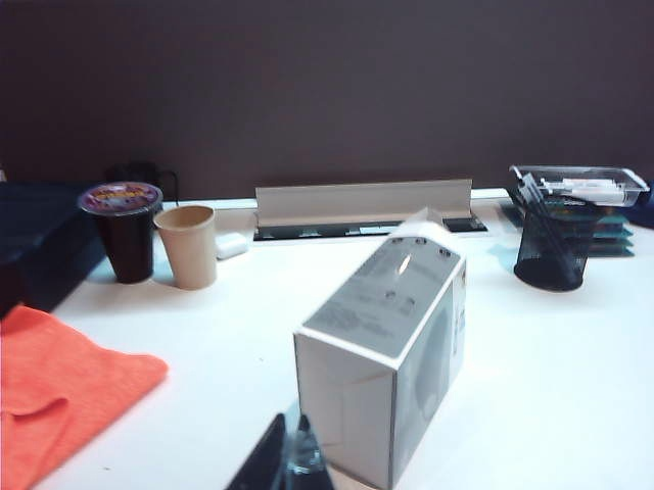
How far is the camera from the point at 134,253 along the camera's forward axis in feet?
1.928

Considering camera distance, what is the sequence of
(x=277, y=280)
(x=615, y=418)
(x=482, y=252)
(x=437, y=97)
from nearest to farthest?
1. (x=615, y=418)
2. (x=277, y=280)
3. (x=482, y=252)
4. (x=437, y=97)

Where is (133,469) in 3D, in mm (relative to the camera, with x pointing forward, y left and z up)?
(366, 159, -175)

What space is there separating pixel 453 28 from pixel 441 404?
560 mm

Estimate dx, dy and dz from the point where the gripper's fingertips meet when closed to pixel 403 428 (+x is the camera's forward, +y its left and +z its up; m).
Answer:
(0.235, -0.057, -0.091)

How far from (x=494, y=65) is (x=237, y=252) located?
1.623ft

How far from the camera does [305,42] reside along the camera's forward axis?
0.704 m

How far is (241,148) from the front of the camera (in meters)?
0.777

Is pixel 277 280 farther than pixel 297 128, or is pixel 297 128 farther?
pixel 297 128

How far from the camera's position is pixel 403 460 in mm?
351

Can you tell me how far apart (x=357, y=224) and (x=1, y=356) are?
1.644ft

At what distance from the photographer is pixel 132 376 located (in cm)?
43.1

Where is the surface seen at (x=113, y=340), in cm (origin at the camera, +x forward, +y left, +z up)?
(51.1, 24.3, -10.3)

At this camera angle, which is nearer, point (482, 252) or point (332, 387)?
point (332, 387)

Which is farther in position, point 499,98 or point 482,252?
point 499,98

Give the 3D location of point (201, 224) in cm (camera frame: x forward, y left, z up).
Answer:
(55.5, 16.0, 2.6)

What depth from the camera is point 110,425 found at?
0.406 meters

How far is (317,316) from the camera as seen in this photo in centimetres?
33.1

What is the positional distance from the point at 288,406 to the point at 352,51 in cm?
53.7

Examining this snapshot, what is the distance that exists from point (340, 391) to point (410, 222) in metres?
0.201

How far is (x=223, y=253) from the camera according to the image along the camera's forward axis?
66.7 centimetres

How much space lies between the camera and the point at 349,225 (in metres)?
0.765

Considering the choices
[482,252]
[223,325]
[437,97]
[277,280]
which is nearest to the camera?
[223,325]

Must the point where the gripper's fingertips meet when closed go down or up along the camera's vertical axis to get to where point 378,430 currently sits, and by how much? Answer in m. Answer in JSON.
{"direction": "down", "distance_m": 0.089}

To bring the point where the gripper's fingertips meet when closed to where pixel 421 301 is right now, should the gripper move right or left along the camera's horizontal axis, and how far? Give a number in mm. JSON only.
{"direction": "right", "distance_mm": 73}

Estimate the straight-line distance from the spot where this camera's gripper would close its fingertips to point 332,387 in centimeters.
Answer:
23.7

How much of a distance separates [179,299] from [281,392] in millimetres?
216
